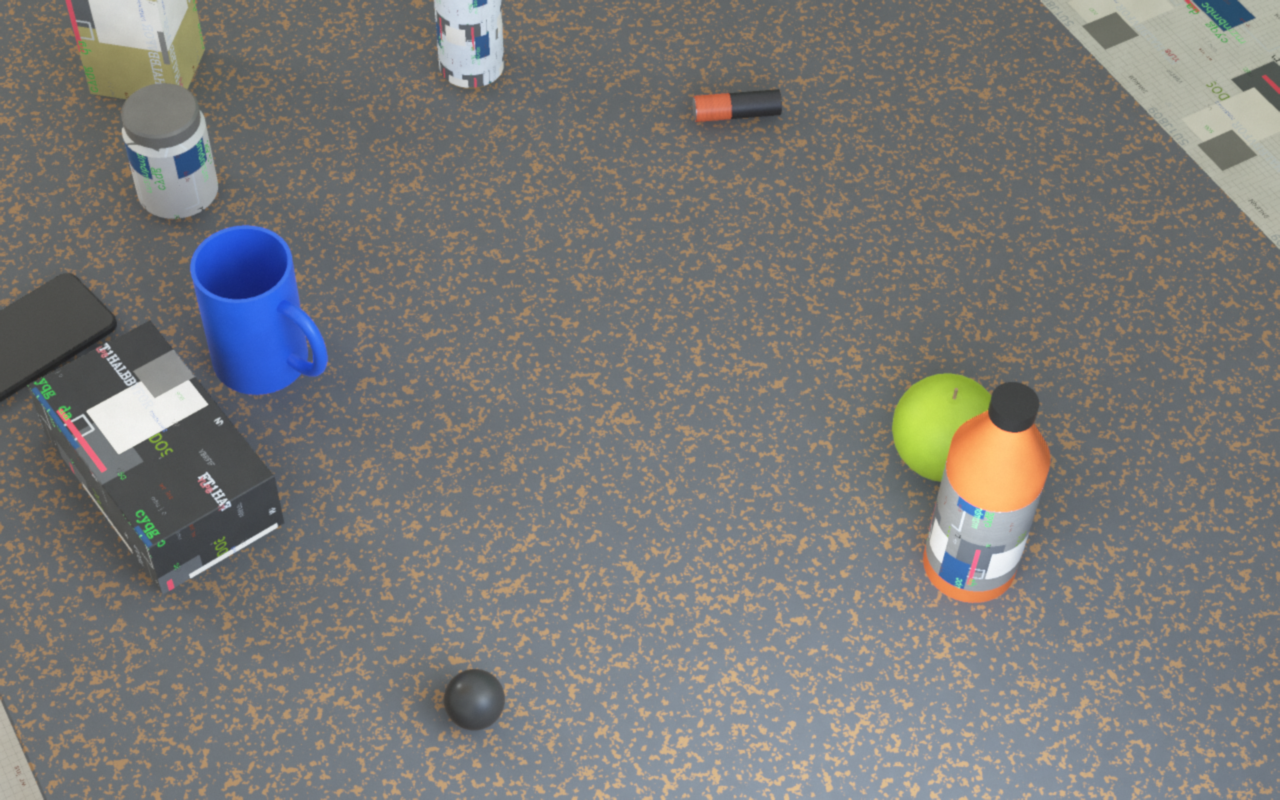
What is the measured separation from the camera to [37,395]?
1447 mm

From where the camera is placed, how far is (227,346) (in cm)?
148.3

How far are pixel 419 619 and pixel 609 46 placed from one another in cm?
56.5

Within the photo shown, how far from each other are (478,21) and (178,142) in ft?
0.847

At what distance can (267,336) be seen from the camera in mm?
1477

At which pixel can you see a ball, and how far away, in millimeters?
(474, 699), 1341 millimeters

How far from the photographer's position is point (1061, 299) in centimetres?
159.6

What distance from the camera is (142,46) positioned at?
5.390 ft

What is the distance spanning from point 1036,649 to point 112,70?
0.852 m

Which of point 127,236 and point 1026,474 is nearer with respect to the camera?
point 1026,474

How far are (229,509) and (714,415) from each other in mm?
356

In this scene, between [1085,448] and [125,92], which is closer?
[1085,448]

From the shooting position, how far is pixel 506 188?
165.0 cm

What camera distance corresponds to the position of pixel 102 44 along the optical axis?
1.649m

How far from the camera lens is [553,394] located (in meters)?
1.532

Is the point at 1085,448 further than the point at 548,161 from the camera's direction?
No

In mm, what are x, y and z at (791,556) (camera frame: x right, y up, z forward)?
(105, -109, 1454)

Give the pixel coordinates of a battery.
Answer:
[737,105]

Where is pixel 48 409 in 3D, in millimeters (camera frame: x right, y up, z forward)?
(-407, -7, 1440)
